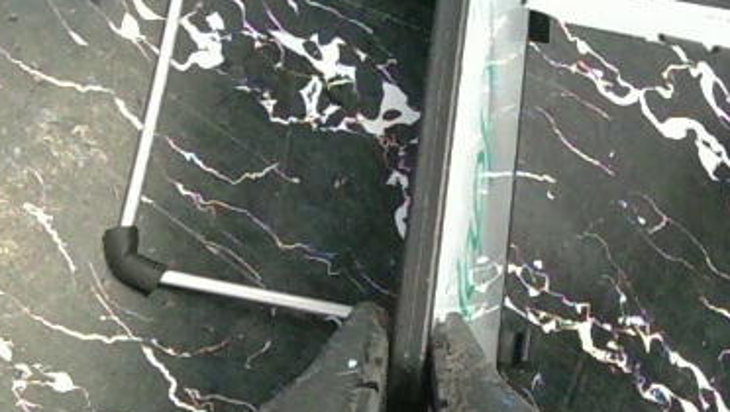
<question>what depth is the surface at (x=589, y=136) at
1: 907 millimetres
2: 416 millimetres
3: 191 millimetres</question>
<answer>2: 416 millimetres</answer>
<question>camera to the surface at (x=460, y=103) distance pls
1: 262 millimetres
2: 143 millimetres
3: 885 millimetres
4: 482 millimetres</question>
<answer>2: 143 millimetres</answer>
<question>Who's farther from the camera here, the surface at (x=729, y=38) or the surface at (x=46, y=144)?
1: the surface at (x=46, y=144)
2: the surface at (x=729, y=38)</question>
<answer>1: the surface at (x=46, y=144)</answer>
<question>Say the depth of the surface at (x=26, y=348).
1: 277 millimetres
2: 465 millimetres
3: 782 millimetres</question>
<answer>1: 277 millimetres</answer>
